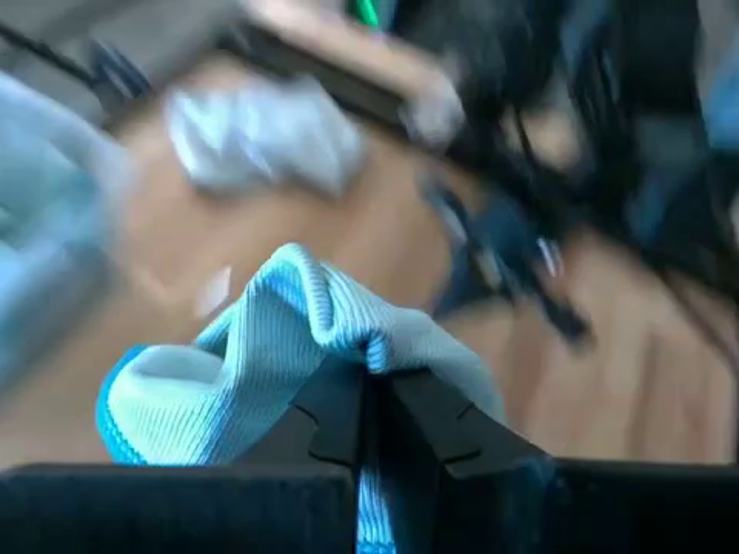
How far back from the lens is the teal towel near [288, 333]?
The depth of the teal towel near [288, 333] is 10.7 cm.
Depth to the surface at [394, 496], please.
The distance between the lens and the surface at [394, 496] is 8.2 cm.
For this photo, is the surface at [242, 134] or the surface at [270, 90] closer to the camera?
When the surface at [242, 134] and the surface at [270, 90] are compared by distance to the camera, the closer is the surface at [242, 134].
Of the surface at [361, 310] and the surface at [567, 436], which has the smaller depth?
Checking the surface at [361, 310] against the surface at [567, 436], the one with less depth is the surface at [361, 310].
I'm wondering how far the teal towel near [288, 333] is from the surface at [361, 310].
Going straight from the surface at [361, 310] to the teal towel near [288, 333] covers 2.3 cm.
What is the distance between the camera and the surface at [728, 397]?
From the lens, the surface at [728, 397] is about 51.8 cm away.
